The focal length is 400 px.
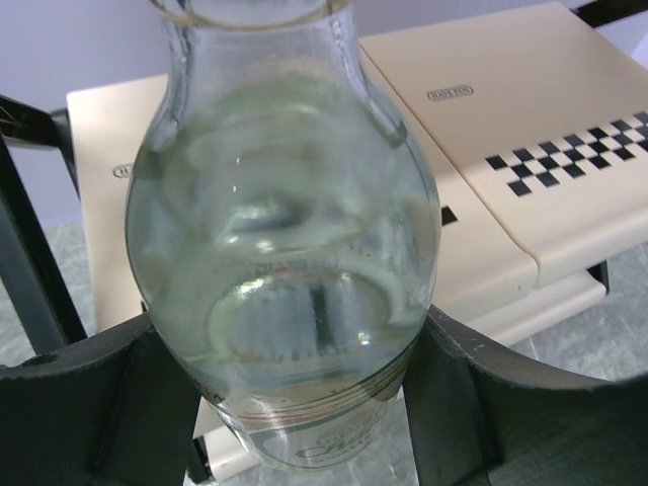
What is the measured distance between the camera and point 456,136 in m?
0.282

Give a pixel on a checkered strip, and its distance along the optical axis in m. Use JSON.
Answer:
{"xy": [573, 155], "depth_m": 0.279}

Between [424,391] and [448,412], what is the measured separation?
1.8 cm

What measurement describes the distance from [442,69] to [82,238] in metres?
0.446

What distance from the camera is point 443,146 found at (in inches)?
10.82

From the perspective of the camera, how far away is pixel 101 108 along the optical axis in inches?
10.82

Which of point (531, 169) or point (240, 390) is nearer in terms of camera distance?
point (240, 390)

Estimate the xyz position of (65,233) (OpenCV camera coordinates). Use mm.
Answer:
(-318, -15, 485)

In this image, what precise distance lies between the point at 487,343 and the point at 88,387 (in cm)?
8.1

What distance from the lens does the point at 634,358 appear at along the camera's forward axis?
43.7 centimetres

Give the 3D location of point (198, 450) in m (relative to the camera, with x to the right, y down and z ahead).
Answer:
(-0.107, 0.177, 0.340)

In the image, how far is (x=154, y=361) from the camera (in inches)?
3.55

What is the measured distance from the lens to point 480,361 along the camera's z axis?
78mm

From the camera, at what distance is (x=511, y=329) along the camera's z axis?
1.382 ft

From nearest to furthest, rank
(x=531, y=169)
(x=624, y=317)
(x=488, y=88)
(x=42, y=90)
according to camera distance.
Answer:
(x=531, y=169) → (x=488, y=88) → (x=42, y=90) → (x=624, y=317)

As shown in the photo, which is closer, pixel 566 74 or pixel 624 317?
pixel 566 74

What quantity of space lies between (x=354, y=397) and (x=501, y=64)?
0.354 metres

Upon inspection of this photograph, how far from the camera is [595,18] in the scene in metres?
0.381

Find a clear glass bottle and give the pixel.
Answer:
[284,203]
